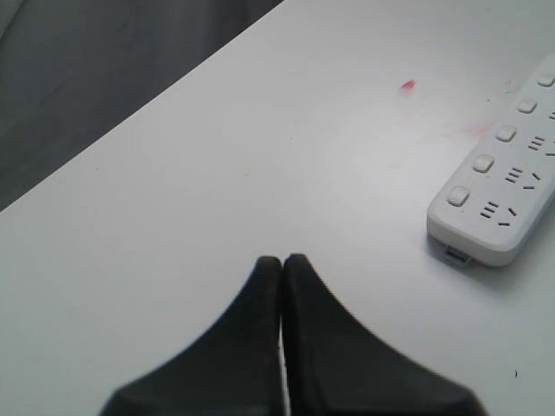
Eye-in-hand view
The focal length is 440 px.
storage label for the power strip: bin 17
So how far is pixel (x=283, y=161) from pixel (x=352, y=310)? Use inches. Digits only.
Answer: 7.6
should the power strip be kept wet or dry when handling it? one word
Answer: dry
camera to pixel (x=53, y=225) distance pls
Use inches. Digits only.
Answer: 20.0
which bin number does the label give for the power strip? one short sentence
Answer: the power strip goes in bin 17.
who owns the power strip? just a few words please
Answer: can't tell from the photo
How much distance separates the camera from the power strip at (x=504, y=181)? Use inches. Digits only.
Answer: 14.3
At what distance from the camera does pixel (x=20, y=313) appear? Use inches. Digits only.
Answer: 17.3
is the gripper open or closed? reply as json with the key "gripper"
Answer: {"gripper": "closed"}
